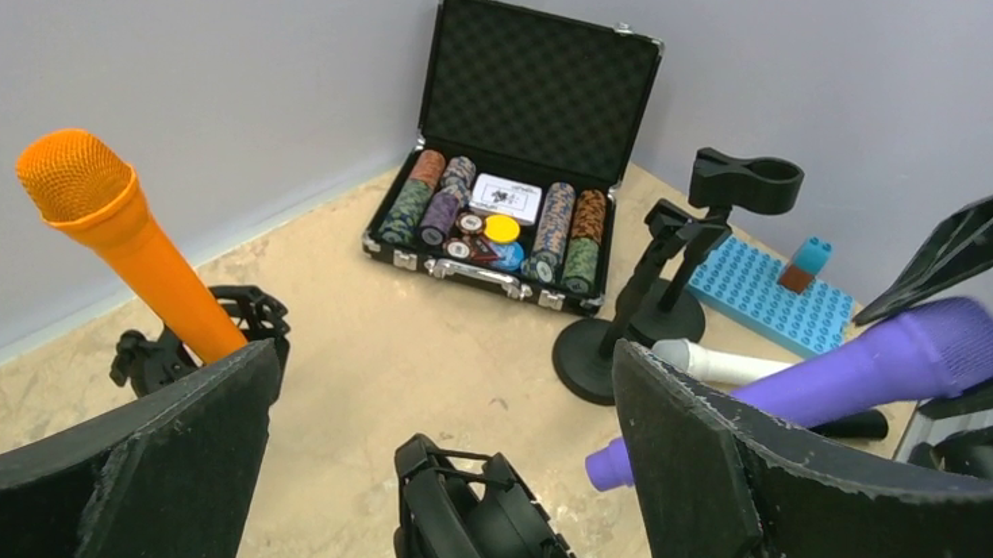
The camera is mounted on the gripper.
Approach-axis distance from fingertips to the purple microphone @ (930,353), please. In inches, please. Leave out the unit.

2.7

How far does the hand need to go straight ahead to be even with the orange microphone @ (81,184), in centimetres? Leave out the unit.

13.7

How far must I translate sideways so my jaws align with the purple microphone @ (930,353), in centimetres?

right by 22.9

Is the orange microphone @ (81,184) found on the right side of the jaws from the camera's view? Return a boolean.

False

